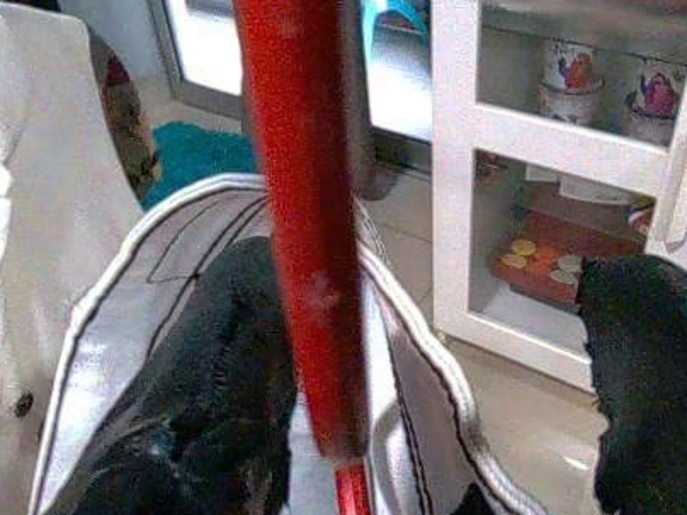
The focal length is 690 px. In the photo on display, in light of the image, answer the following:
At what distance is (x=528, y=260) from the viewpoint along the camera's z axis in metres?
1.113

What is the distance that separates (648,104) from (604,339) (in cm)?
86.2

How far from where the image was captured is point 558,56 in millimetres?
864

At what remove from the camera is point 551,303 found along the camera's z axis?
109.9cm

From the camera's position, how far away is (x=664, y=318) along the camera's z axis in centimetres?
7.9

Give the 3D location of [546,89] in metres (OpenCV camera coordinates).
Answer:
(0.276, -0.229, 0.898)

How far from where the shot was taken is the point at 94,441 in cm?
6.6

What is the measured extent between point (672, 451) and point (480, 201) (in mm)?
895

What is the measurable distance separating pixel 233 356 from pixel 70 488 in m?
0.018

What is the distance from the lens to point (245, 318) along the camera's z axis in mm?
75

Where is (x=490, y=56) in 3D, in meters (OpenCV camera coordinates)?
(0.179, -0.244, 0.806)

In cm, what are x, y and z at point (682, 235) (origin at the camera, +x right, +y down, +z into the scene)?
(38.5, -2.5, 74.5)

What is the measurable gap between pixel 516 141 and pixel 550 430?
1.495 feet

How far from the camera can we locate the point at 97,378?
6.99 inches

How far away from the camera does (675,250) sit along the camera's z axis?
76.6cm

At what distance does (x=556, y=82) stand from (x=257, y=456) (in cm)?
91.8

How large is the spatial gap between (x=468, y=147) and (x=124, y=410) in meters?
0.832

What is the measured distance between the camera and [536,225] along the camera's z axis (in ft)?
3.551
